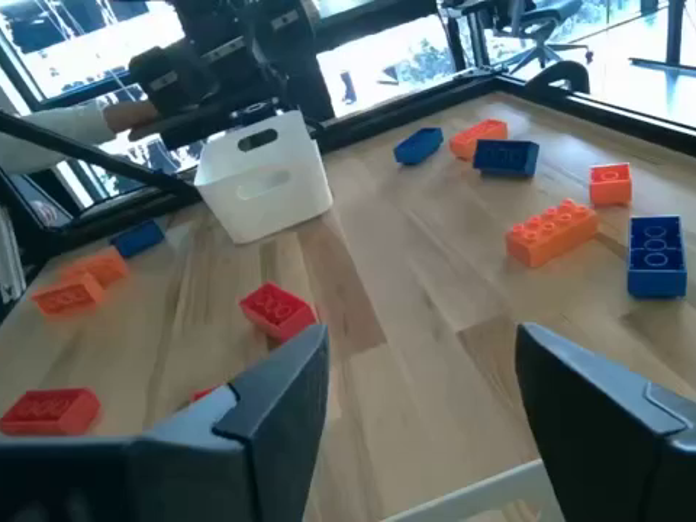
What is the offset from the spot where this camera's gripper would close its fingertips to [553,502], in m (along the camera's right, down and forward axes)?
(0.077, 0.094, 0.104)

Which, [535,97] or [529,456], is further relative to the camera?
[535,97]

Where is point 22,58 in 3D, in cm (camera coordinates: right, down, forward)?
(-206.5, -128.8, 313.4)

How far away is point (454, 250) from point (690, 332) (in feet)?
0.619

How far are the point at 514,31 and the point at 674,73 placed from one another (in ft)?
3.833

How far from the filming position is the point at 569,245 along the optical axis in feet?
1.149

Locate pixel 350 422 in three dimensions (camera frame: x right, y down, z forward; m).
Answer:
(0.002, 0.099, 0.289)

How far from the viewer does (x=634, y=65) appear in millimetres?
3199

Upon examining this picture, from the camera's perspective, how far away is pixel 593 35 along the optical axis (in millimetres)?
3828

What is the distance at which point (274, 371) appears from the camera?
0.263ft

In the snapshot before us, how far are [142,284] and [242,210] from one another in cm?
14.2

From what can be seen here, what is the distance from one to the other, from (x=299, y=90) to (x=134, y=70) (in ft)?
1.989

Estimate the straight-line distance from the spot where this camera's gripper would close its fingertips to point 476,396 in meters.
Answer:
0.188

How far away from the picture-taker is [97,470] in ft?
0.122

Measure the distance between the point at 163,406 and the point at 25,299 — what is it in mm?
376

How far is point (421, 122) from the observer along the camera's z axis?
716 mm

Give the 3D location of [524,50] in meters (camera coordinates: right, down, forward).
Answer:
(1.403, -1.678, 3.633)

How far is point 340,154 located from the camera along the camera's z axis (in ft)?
2.317

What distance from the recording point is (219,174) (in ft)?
1.849

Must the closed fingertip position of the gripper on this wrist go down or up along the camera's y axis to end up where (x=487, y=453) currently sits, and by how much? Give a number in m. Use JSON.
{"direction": "down", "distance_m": 0.083}

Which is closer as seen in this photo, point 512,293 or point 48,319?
point 512,293

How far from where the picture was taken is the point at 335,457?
27.3cm

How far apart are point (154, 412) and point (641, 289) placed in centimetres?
34.5

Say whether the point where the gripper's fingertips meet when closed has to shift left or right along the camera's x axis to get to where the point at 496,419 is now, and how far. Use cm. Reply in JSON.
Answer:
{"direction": "right", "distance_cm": 6.5}

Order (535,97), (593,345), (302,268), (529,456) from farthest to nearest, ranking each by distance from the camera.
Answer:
(535,97)
(302,268)
(593,345)
(529,456)

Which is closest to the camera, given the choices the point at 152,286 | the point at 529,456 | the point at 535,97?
the point at 529,456

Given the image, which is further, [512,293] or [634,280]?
[512,293]
